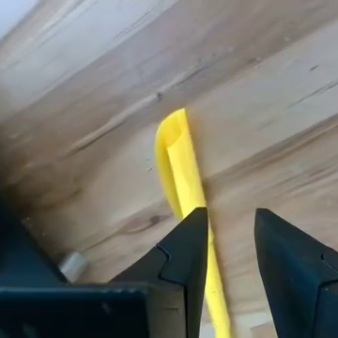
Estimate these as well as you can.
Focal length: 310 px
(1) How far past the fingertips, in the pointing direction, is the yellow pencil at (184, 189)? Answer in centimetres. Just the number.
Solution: 2.7
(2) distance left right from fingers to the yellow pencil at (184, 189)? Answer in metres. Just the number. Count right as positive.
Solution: -0.020
